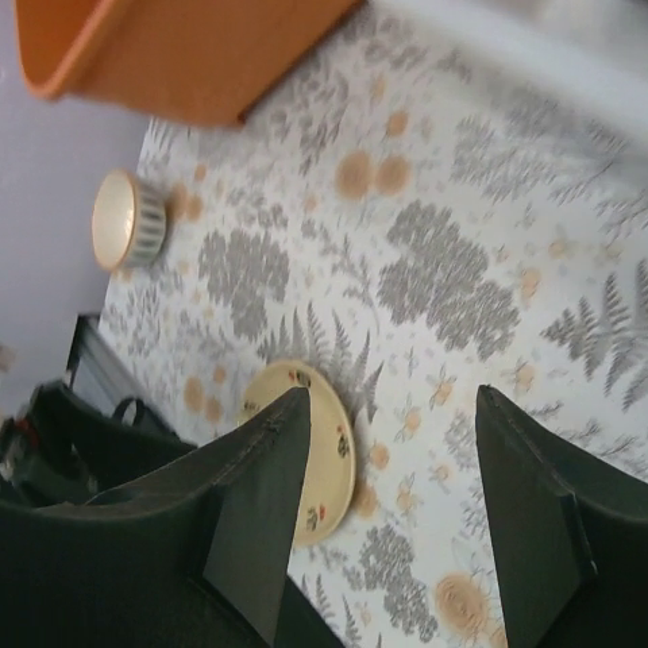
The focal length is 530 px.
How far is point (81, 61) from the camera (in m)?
0.369
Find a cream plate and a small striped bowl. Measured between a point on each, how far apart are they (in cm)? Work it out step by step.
Cream plate: pixel (330, 478), depth ≈ 43.4 cm
Small striped bowl: pixel (128, 222), depth ≈ 56.9 cm
Difference in the image plane ≈ 33.4 cm
Depth difference = 56.9 - 43.4 = 13.5 cm
Distance = √(difference in the image plane² + depth difference²) = √(33.4² + 13.5²) = 36.0 cm
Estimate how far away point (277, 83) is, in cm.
49.1
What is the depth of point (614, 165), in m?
0.297
